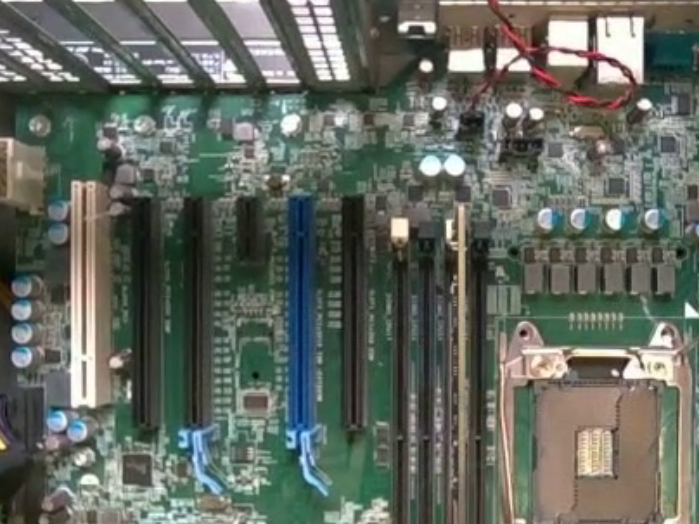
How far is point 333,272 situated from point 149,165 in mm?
86

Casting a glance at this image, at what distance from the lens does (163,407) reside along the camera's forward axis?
27.7cm

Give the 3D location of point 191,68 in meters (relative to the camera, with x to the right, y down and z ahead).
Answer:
(-0.058, -0.071, 0.262)

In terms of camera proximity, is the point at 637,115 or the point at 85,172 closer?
the point at 637,115

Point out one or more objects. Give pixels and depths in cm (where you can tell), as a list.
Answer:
- CPU socket (592, 453): 25.9 cm
- ram (461, 395)

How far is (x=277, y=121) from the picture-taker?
282 millimetres

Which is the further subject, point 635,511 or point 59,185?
point 59,185

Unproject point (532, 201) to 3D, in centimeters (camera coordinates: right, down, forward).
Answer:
(7.3, -2.4, 27.0)

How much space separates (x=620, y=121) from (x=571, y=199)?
0.037m

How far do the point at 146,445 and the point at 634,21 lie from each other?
246 mm

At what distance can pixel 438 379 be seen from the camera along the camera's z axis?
266mm

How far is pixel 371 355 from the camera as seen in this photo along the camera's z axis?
0.892 ft

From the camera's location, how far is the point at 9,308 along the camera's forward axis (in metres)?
0.285

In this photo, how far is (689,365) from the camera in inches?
10.19

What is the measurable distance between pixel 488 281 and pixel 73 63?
17.3 centimetres

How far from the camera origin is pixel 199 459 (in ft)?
0.850

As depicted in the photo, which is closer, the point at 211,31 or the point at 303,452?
the point at 211,31

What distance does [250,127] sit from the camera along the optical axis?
28.1cm
